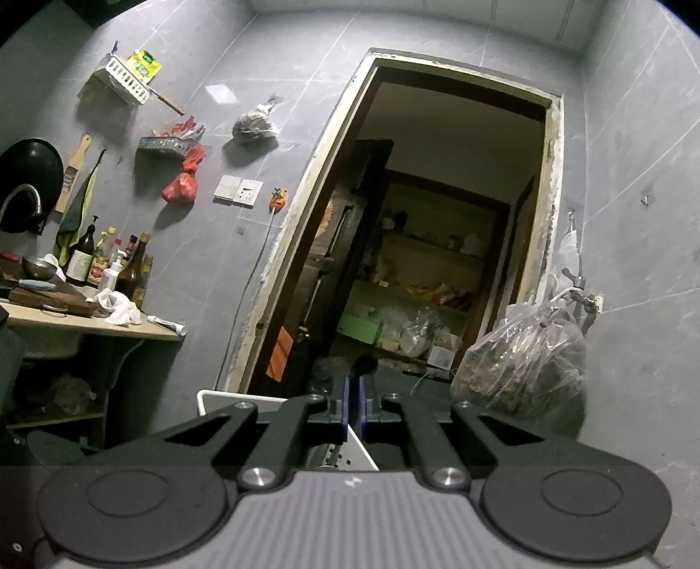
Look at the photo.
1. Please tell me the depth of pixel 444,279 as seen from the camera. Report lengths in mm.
2092
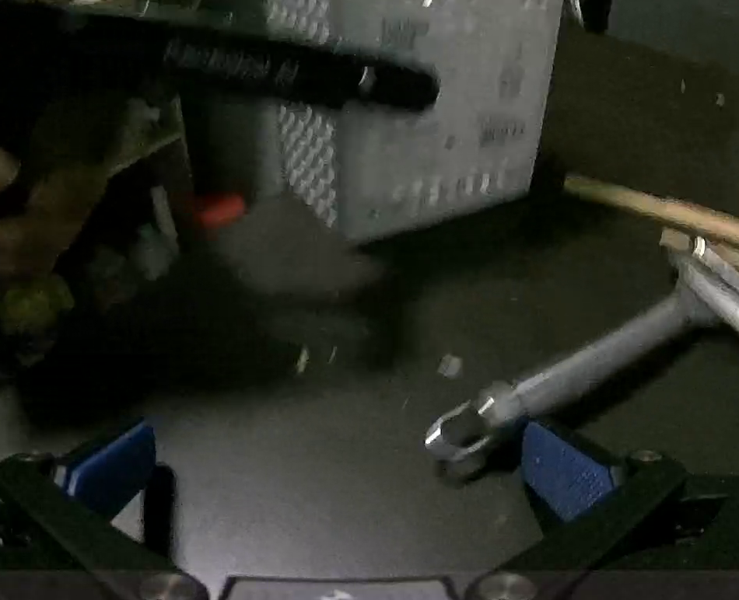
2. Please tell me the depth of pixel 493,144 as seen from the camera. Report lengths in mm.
244
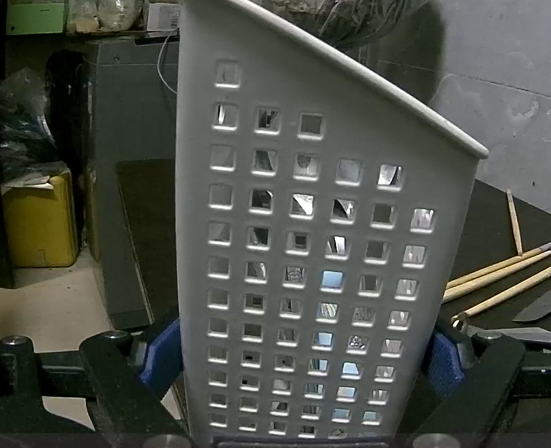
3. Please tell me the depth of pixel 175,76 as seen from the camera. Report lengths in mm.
1090
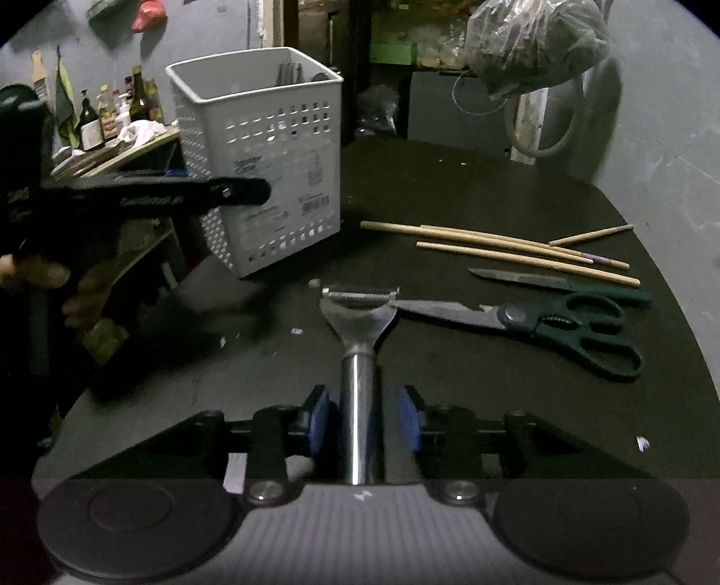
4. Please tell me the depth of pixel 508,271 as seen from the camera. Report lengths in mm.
269
